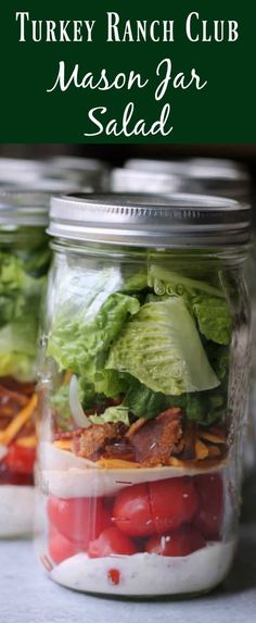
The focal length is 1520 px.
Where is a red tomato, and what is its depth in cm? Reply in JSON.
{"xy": [155, 507], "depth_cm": 68.2}
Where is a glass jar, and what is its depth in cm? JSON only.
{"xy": [143, 394], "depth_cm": 66.7}
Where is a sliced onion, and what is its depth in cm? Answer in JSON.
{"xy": [77, 405], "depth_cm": 68.3}
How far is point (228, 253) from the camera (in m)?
0.69
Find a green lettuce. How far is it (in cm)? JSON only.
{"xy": [164, 350], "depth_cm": 66.5}
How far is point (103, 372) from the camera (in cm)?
66.8
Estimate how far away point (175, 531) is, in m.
0.69
